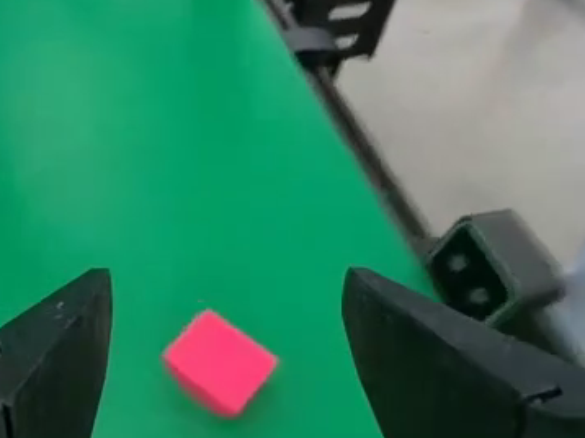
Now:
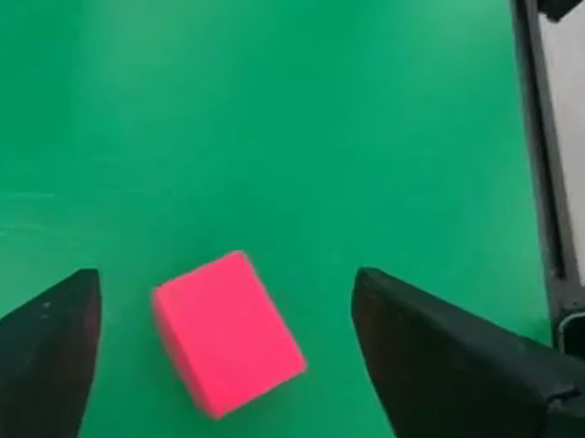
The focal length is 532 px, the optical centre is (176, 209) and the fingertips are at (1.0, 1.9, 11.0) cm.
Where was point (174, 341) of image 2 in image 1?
[187, 378]
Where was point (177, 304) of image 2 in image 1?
[180, 353]
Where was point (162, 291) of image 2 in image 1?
[168, 352]
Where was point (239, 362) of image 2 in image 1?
[232, 373]
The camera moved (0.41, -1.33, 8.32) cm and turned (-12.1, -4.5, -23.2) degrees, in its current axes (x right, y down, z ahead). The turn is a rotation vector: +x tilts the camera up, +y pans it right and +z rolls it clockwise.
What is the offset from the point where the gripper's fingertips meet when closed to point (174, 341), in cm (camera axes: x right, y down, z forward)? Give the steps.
Match in image 1: (187, 378)
Lens distortion: small
Corrected for the turn = (187, 378) rotated by (12.1, 4.5, 23.2) degrees = (184, 263)
Disparity in y = 263 - 341 = -78 px
Pixels from centre = 263 - 209 = 54 px
Depth = (focal length × move down - pixels from centre × move ahead) / disparity = (532 × (-1.33) - 54 × 8.32) / (-78) = (-707.56 - 449.28) / (-78) = -1156.84 / (-78) = 14.8 cm
Right of the camera = (x - centre x) × depth / focal length = (174 - 176) × 14.8 / 532 = -0.1 cm
Down from the camera = (y - centre y) × depth / focal length = (341 - 209) × 14.8 / 532 = 3.7 cm
From the fingertips = (right, down, depth) - fingertips = (-0.1, 3.7, 14.8) - (1.0, 1.9, 11.0) = (-1.1, 1.8, 3.8) cm
Would closing now pinch that exact spot? no
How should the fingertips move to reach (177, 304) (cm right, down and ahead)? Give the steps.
Match in image 1: (180, 353)
Lens distortion: small
Corrected for the turn = (180, 353) rotated by (12.1, 4.5, 23.2) degrees = (187, 239)
Disparity in y = 239 - 304 = -65 px
Pixels from centre = 239 - 209 = 30 px
Depth = (focal length × move down - pixels from centre × move ahead) / disparity = (532 × (-1.33) - 30 × 8.32) / (-65) = (-707.56 - 249.6) / (-65) = -957.16 / (-65) = 14.7 cm
Right of the camera = (x - centre x) × depth / focal length = (177 - 176) × 14.7 / 532 = 0.0 cm
Down from the camera = (y - centre y) × depth / focal length = (304 - 209) × 14.7 / 532 = 2.6 cm
From the fingertips = (right, down, depth) - fingertips = (0.0, 2.6, 14.7) - (1.0, 1.9, 11.0) = (-1.0, 0.7, 3.7) cm
Would closing now pinch that exact spot? no
